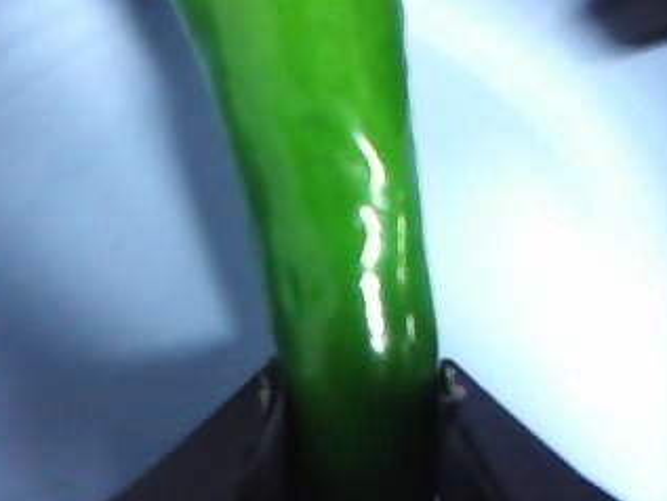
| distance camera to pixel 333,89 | 14cm |
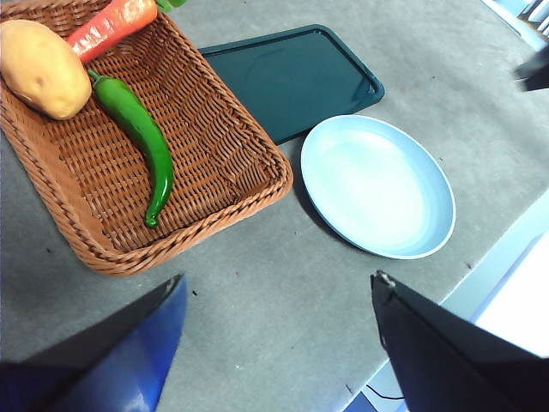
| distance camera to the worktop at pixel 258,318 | 35cm |
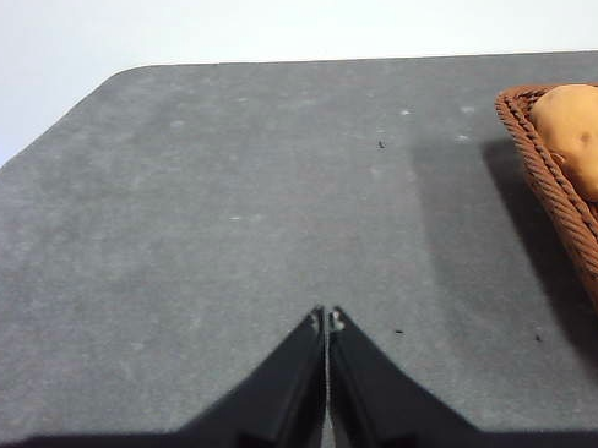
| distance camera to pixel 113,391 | 28cm |
